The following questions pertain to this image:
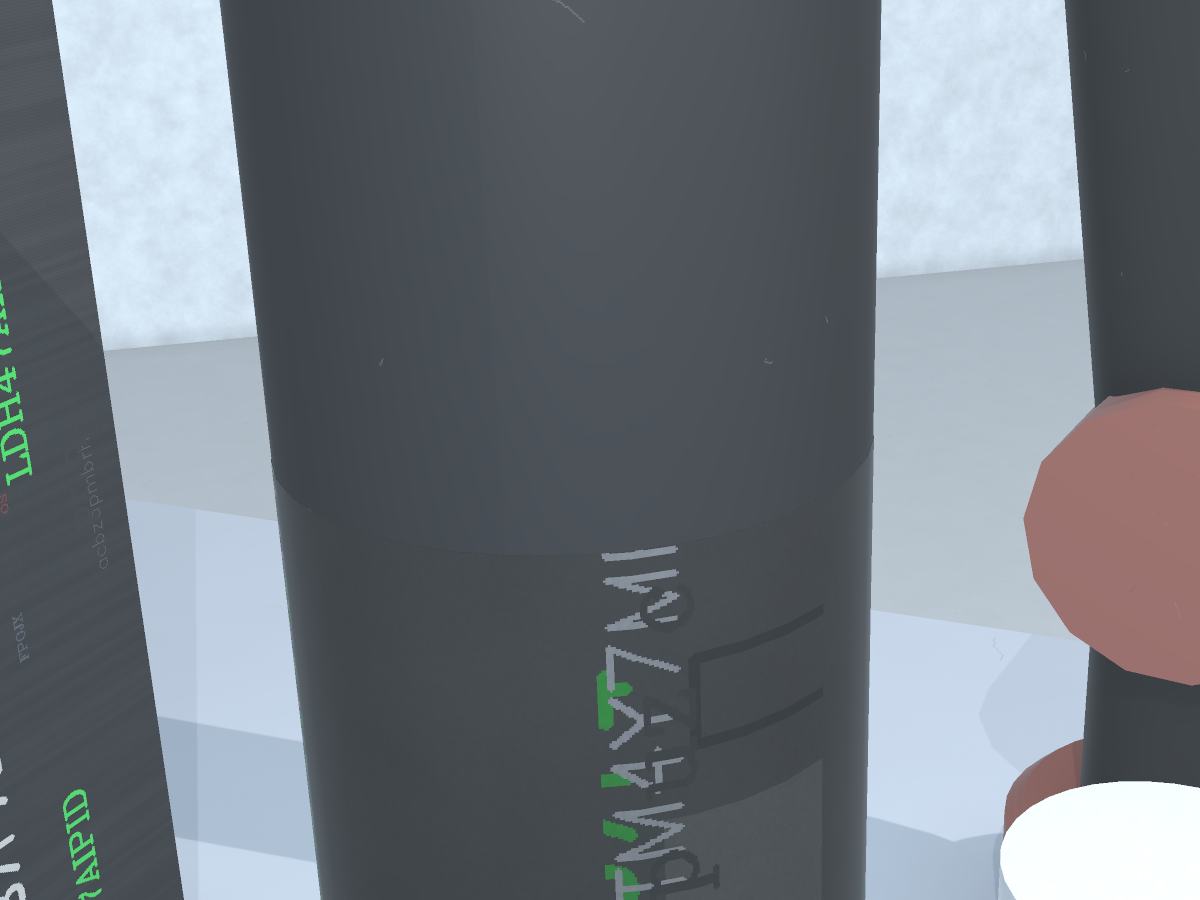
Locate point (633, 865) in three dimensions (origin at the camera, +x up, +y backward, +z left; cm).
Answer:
(-5.6, -24.5, -0.5)

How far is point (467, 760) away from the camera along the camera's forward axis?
0.791 ft

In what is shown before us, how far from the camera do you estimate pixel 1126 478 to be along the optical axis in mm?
332

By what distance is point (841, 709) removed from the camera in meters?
0.259

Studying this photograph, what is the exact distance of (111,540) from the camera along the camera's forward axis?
344 millimetres

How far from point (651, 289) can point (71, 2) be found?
3.275 m

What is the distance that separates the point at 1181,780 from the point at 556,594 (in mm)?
181

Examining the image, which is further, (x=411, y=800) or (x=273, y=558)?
(x=273, y=558)

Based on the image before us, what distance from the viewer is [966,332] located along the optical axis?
3390mm

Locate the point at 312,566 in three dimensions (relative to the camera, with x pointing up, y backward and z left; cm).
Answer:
(-1.6, -24.8, 3.9)

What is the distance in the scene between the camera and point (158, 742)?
0.365 metres

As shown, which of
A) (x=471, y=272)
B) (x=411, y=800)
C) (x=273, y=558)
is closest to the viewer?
(x=471, y=272)

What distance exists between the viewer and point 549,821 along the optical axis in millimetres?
242

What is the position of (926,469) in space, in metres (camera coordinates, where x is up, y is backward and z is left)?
(-0.030, -2.782, -0.501)

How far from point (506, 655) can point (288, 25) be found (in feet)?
0.272

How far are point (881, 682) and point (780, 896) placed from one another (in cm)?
25.6

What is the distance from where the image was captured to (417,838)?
0.821 ft

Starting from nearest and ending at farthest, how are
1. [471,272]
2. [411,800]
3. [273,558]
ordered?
[471,272] → [411,800] → [273,558]

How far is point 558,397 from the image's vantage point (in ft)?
0.720

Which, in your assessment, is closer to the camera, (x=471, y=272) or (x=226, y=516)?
(x=471, y=272)

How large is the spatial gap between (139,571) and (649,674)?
1.291 feet

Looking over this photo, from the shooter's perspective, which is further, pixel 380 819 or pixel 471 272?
pixel 380 819

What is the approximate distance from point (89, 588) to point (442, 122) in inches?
6.54
